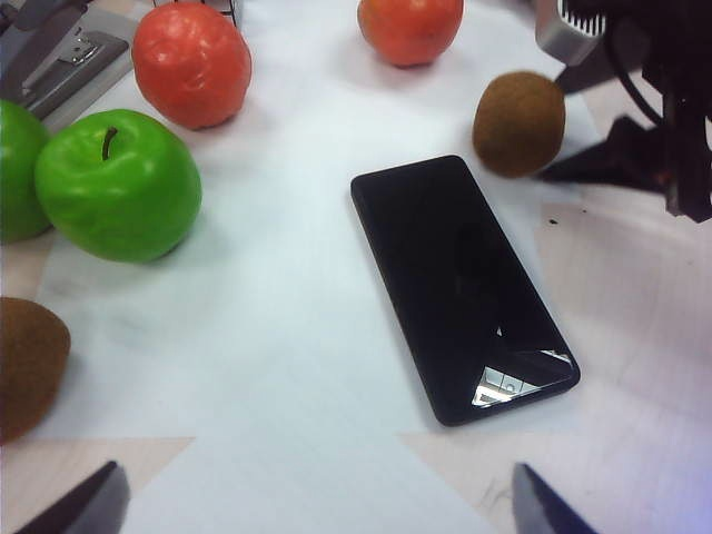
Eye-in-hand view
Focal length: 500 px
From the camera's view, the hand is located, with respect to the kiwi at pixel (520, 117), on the left.
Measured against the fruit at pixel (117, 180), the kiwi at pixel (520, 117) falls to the right in the image.
